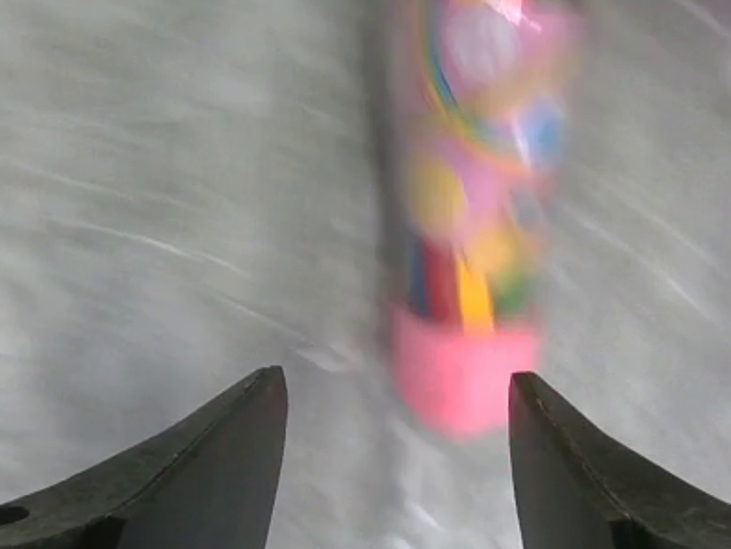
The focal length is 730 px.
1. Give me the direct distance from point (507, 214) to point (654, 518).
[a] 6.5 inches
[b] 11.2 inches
[a]
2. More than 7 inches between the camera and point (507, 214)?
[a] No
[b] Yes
[b]
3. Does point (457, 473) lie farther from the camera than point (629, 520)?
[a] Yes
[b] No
[a]
